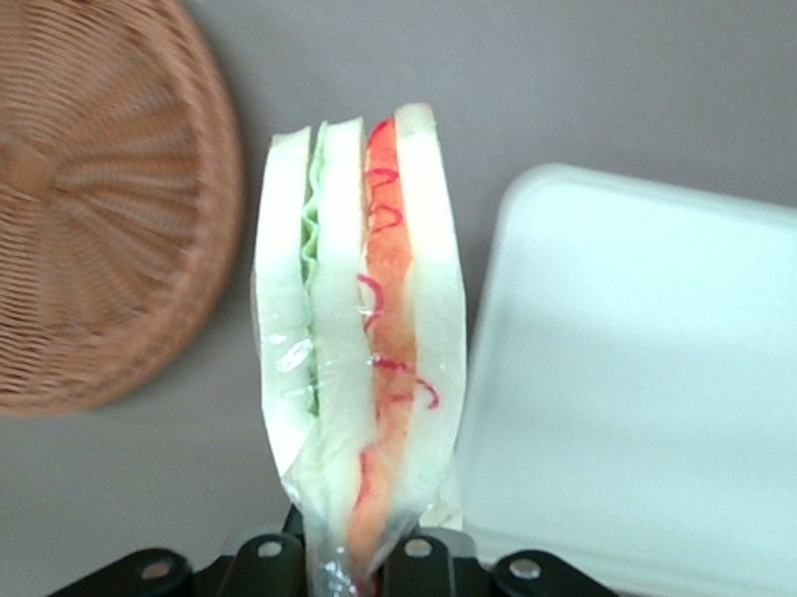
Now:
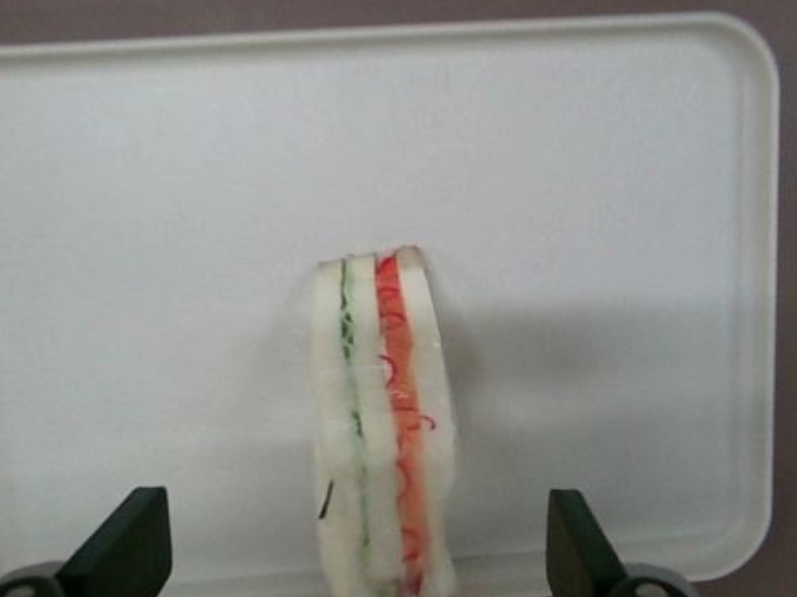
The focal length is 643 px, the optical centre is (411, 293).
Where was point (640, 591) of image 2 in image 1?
on the gripper
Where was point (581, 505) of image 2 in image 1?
on the gripper
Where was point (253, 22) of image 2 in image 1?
[761, 198]
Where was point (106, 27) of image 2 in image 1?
[662, 176]
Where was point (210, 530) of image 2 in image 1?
[602, 518]
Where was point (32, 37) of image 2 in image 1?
[611, 170]
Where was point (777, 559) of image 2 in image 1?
out of view
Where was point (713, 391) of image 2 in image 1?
out of view
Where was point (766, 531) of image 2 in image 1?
out of view
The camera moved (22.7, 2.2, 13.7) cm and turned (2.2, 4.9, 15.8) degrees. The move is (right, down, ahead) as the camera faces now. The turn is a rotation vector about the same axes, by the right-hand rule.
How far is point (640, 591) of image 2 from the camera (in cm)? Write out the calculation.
In image 1: it moves with the camera, so can't triangulate
Depth: about 10.5 cm
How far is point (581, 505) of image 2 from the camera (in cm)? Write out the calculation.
In image 1: it moves with the camera, so can't triangulate
Depth: about 13.7 cm
